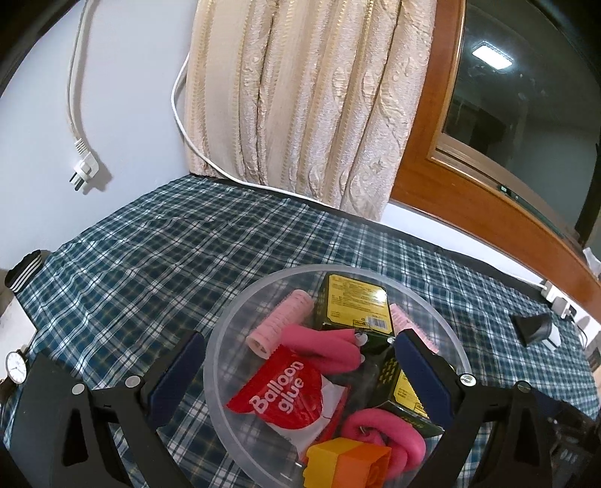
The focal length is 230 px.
Between the spot at pixel (499, 223) and the spot at pixel (373, 371), which is nearer the lens? spot at pixel (373, 371)
checking depth order, the spot at pixel (231, 354) or the spot at pixel (405, 201) nearer the camera? spot at pixel (231, 354)
What's the distance from my viewpoint to the spot at pixel (283, 349)? Answer in cm. Round it. 16
What's the camera depth reading for the spot at pixel (285, 241)? Answer in cm. Round it. 32
I'd like the distance from the camera to the spot at pixel (339, 107). Answer in cm. Round it. 30
